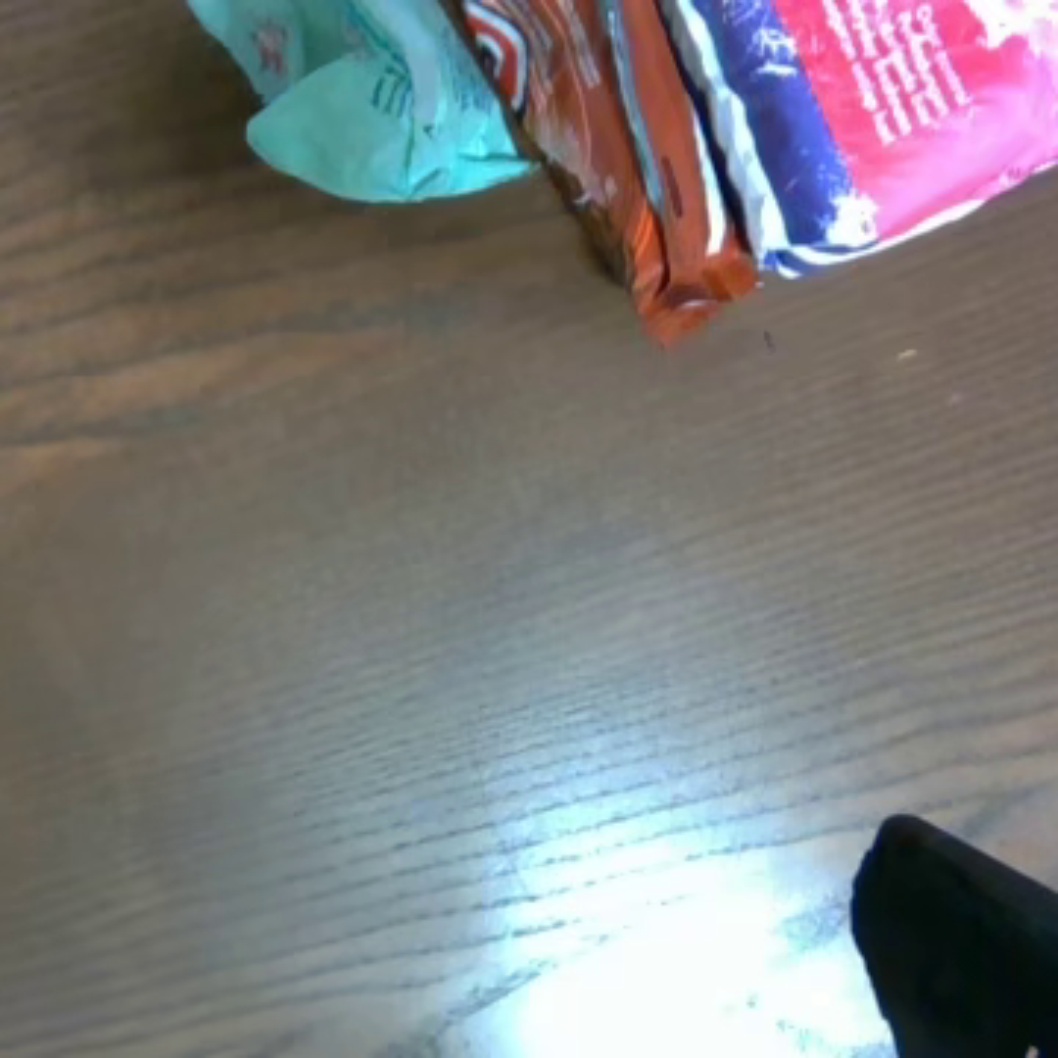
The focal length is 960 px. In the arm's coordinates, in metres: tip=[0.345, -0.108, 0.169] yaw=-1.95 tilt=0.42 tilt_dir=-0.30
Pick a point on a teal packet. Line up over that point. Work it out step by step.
Teal packet: pixel (377, 121)
Going straight down, the gripper lands at: (413, 626)
Error right in the picture ≈ -0.010 m
Error up in the picture ≈ 0.124 m
Picture right, in the arm's axes = (cos(yaw), sin(yaw)) = (cos(-1.95), sin(-1.95)) = (-0.370, -0.929)
Picture up, in the arm's axes = (-sin(yaw), cos(yaw)) = (0.929, -0.370)
Move = error right · picture right + error up · picture up = -0.010 · (-0.370, -0.929) + 0.124 · (0.929, -0.370) = (0.119, -0.037) m
Target = tip + move = (0.345, -0.108) + (0.119, -0.037) = (0.464, -0.145) m
Distance to move = √(0.119² + (-0.037)²) = 0.125 m
Lined up before moving (within 0.02 m)? 0.125 ≥ 0.02, so no
